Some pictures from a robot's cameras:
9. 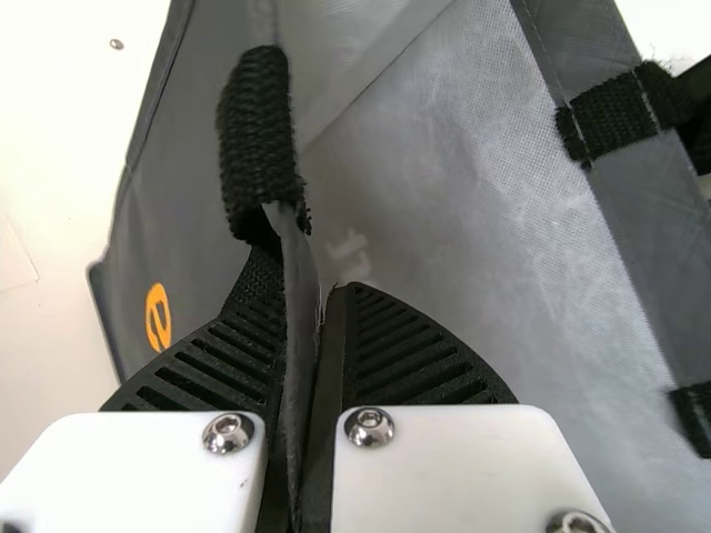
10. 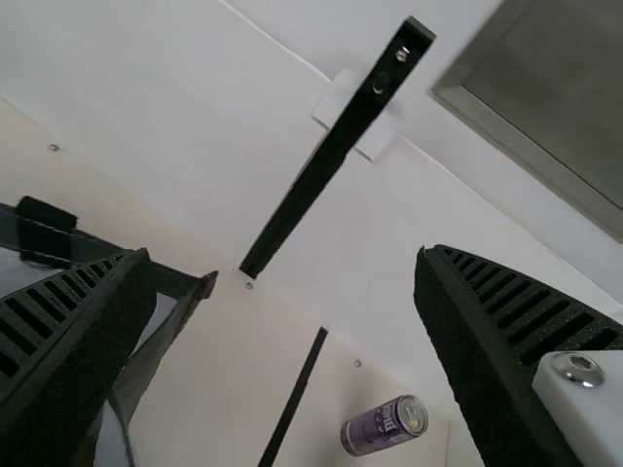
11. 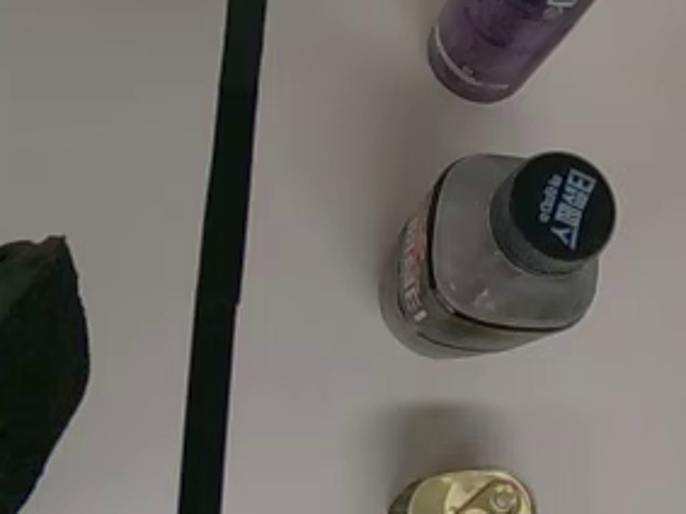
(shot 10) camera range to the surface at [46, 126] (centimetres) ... 70.0
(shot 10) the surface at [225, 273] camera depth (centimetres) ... 71.3
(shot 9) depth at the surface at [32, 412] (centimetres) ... 36.4
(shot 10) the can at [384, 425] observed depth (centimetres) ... 54.8
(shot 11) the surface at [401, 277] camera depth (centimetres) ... 39.8
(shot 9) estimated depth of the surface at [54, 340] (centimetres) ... 38.9
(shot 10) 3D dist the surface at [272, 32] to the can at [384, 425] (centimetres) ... 61.0
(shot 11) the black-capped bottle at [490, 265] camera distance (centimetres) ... 33.3
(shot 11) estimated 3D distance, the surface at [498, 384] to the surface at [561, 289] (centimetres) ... 13.5
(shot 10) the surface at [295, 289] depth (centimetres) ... 71.3
